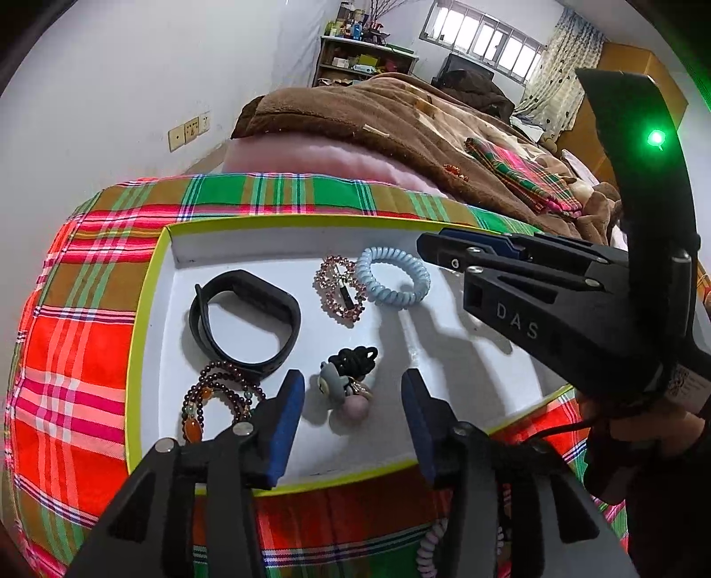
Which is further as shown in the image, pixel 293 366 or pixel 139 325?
pixel 293 366

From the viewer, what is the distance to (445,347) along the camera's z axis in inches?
6.91

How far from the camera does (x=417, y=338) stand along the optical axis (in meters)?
0.174

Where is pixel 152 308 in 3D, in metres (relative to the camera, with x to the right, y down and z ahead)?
(-0.109, 0.001, 0.122)

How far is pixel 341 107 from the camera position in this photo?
0.352 m

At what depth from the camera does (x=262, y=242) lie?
0.571ft

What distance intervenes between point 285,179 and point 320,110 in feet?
0.648

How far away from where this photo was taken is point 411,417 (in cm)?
9.9

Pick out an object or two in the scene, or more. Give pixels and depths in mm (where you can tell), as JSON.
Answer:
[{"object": "black wristband", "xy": [244, 324], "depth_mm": 152}, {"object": "pink rhinestone clip", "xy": [339, 289], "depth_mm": 177}, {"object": "bright plaid cloth", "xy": [75, 337]}, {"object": "shallow white tray", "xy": [150, 320], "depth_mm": 118}, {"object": "pale blue coil hair tie", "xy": [393, 276]}, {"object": "black cord charm", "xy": [347, 378]}]

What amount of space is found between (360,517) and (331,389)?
0.233ft

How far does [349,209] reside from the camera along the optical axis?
23.5cm

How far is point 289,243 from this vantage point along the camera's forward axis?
18.1 cm

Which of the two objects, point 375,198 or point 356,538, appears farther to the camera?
point 375,198

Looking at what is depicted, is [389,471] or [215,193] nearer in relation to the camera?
[389,471]

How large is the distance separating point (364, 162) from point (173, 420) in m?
0.364

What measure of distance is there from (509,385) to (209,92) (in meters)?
1.309

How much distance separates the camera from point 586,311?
0.068 metres

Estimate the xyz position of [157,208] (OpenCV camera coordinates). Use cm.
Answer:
(-17.2, -8.6, 18.6)
